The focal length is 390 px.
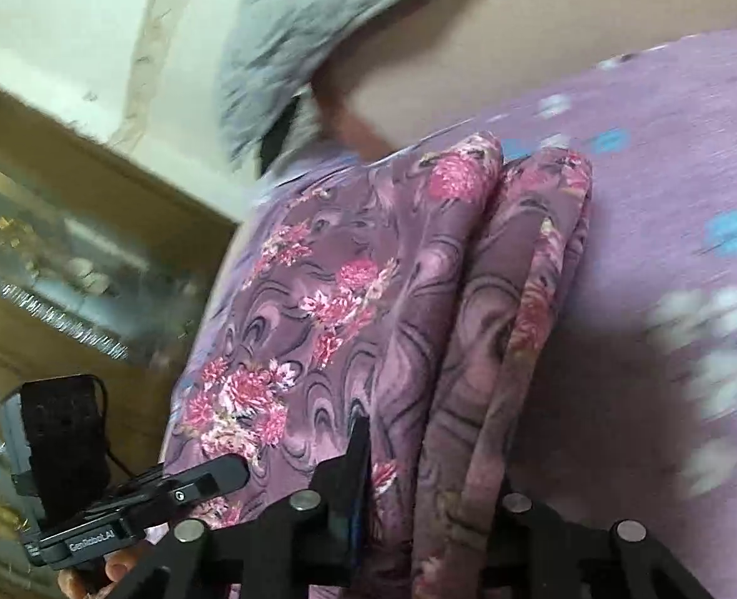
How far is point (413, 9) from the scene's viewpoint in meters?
0.301

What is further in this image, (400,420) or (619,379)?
(619,379)

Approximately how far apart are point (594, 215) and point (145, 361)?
1.262 meters

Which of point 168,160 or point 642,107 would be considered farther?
point 168,160

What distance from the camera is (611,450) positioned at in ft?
0.417

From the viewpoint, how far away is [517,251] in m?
0.102

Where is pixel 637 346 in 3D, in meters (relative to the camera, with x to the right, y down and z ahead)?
(0.118, 0.019, 0.139)

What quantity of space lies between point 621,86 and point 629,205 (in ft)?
0.407

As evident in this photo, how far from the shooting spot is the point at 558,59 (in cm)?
27.3

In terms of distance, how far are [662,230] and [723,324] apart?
0.197 ft

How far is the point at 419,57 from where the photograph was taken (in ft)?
1.130

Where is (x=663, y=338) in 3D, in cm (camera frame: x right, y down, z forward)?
(12.7, 1.4, 13.0)

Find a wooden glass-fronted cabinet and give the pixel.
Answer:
(37, 230)

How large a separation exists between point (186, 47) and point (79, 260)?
2.391ft

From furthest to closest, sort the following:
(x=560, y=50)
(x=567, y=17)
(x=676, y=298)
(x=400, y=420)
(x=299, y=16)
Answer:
1. (x=299, y=16)
2. (x=560, y=50)
3. (x=567, y=17)
4. (x=676, y=298)
5. (x=400, y=420)

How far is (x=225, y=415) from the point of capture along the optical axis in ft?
0.633

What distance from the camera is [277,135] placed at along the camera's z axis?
782mm

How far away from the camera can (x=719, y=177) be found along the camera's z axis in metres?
0.128
